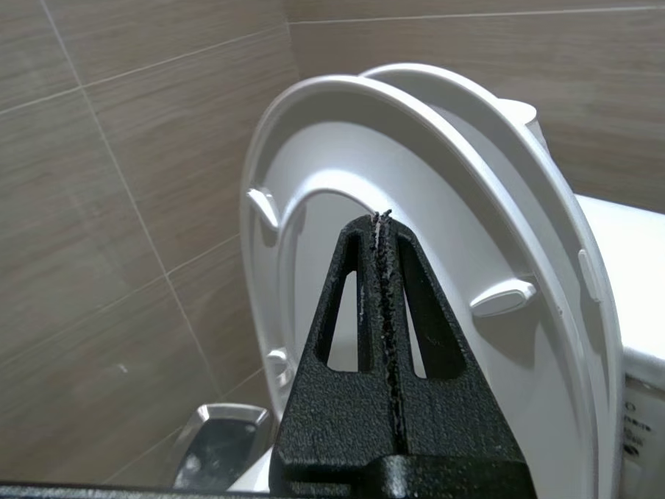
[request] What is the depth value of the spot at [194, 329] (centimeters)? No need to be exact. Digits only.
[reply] 89
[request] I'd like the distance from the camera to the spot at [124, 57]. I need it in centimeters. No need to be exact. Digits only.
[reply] 69
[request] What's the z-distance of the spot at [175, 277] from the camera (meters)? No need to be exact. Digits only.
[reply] 0.83
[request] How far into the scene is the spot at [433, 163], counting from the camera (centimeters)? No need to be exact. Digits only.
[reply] 28
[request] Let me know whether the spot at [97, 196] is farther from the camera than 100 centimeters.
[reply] no
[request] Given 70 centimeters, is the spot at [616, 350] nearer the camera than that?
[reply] yes
